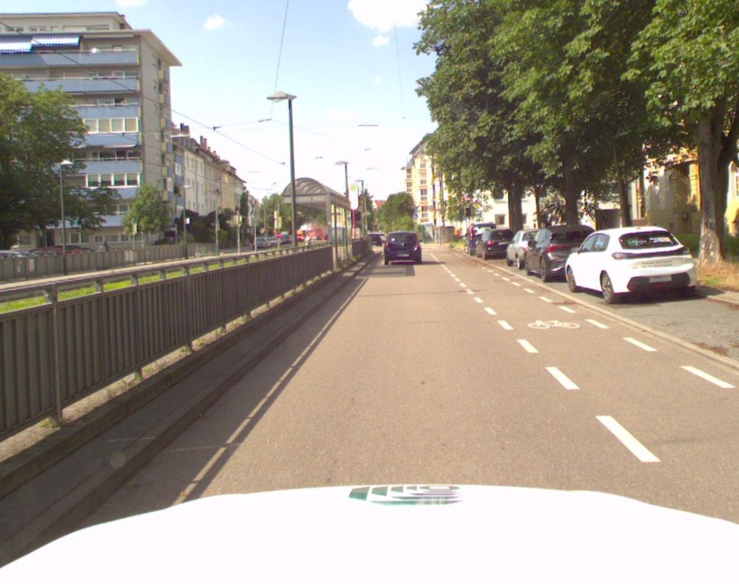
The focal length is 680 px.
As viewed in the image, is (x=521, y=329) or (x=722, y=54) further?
(x=521, y=329)

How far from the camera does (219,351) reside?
323 inches

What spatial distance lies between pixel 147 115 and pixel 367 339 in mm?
67900

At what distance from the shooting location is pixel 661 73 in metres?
9.43

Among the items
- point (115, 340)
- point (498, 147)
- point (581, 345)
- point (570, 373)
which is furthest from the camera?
point (498, 147)

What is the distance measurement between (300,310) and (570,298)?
20.1 ft

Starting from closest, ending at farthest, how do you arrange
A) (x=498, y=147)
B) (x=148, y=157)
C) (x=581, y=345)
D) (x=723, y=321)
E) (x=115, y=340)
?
1. (x=115, y=340)
2. (x=581, y=345)
3. (x=723, y=321)
4. (x=498, y=147)
5. (x=148, y=157)

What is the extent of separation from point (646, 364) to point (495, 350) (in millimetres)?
1832

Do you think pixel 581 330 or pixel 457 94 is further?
pixel 457 94

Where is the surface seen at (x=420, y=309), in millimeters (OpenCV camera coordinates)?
(1025, 317, 13438)

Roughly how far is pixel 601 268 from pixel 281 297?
6364 mm

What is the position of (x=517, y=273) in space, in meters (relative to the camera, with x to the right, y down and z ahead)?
(5.06, -0.65, 22.93)

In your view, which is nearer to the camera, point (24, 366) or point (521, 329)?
point (24, 366)

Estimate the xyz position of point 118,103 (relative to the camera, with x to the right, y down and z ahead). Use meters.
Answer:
(-26.96, -20.14, 72.76)

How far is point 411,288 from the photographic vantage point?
1812cm

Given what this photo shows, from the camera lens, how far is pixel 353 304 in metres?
14.5

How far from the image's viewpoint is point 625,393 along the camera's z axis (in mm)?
6265

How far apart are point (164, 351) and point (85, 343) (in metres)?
1.67

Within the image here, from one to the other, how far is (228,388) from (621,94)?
65.0 feet

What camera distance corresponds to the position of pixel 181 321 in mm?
7355

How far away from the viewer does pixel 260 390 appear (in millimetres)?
7021

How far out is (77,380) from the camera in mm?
5144

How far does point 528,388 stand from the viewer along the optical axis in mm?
6530
